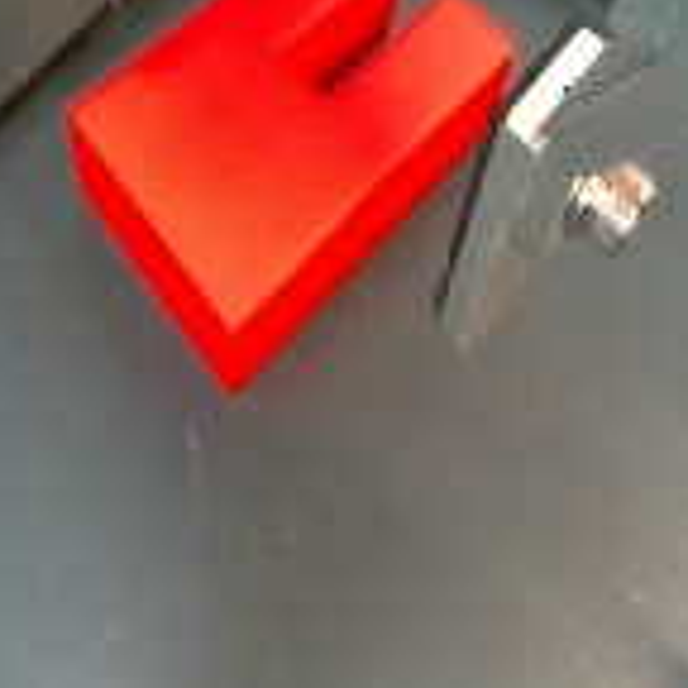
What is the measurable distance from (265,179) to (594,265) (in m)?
0.092

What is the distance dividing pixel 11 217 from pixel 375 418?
0.333 feet

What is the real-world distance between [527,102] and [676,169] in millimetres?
137

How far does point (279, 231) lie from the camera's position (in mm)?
168

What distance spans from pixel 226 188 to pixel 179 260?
0.018 m

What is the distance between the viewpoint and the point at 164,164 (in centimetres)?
17.0

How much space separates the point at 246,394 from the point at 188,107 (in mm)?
54

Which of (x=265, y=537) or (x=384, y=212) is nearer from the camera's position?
(x=265, y=537)

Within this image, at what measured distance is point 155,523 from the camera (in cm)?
16.4

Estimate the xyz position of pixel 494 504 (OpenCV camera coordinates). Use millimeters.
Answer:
(33, 27, 178)

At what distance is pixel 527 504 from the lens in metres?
0.180

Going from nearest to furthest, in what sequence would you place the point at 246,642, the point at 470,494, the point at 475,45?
the point at 246,642 < the point at 470,494 < the point at 475,45

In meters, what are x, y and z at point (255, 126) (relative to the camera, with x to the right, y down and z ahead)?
(-0.022, -0.040, 0.179)

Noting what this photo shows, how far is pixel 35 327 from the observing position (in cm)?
17.6

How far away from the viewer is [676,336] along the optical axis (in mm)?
203

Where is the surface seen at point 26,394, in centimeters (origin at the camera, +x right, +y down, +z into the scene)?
(-7.5, 0.9, 17.0)

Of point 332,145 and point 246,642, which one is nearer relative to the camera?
point 246,642

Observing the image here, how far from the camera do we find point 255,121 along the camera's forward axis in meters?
0.179

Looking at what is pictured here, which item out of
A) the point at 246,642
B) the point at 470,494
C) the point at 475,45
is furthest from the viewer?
the point at 475,45

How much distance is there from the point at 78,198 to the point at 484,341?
0.109m

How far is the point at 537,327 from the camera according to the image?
7.80 inches

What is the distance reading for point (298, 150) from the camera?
17.8 centimetres
